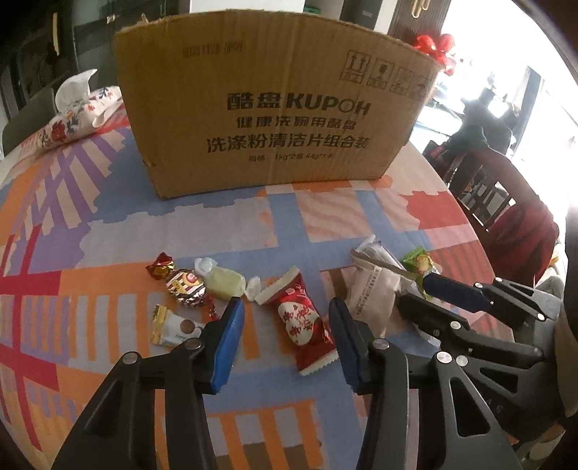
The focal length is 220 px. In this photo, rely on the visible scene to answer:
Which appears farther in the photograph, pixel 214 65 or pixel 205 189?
pixel 205 189

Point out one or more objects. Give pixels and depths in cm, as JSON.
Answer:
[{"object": "cardboard box", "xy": [275, 109], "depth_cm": 12.6}, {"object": "red packet", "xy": [302, 322], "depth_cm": 12.2}, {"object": "grey-white packet", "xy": [372, 293], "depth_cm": 12.6}, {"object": "green snack packet", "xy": [419, 262], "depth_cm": 16.4}]

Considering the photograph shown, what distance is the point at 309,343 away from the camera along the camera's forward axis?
11.8cm

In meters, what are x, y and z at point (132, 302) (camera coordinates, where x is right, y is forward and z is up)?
(-0.111, 0.128, -0.041)

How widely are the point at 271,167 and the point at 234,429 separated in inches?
7.69

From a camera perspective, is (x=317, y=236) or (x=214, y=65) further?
(x=317, y=236)

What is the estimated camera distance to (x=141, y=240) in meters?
0.15

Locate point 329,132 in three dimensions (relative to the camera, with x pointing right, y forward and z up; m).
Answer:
(0.033, 0.154, 0.087)

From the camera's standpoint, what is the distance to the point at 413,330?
0.477ft

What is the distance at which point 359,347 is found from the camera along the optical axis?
0.243 feet

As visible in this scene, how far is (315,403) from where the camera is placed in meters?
0.11

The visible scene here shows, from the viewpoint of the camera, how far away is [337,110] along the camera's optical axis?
13.5cm

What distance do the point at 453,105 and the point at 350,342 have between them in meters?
3.52

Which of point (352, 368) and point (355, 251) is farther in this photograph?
point (355, 251)

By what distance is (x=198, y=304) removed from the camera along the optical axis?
128 millimetres

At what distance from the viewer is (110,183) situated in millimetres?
179

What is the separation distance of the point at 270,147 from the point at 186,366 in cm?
15.1

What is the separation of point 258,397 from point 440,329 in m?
0.12
